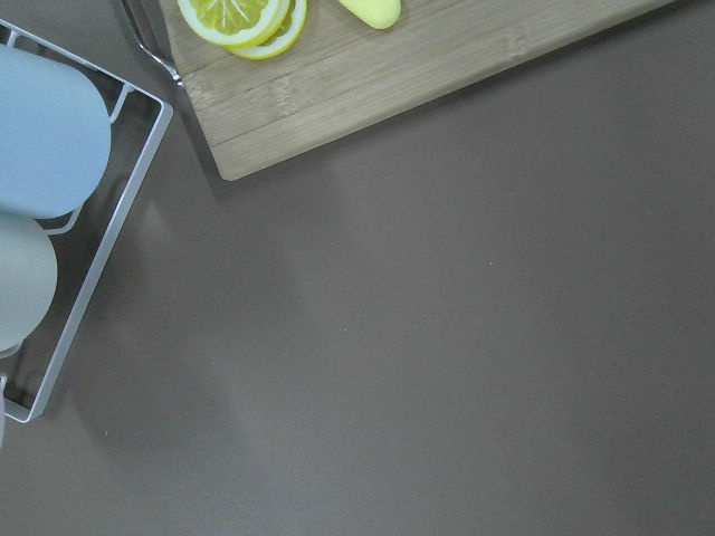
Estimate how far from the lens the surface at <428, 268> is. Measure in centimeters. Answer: Close to 32.4 cm.
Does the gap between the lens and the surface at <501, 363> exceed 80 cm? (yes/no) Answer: No.
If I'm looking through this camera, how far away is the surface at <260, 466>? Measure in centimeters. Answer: About 34.4 cm.
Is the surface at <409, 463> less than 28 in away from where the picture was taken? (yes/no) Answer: Yes.
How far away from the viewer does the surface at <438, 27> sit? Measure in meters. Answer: The depth is 0.293 m.
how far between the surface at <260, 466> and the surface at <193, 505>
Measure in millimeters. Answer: 55 mm or so.
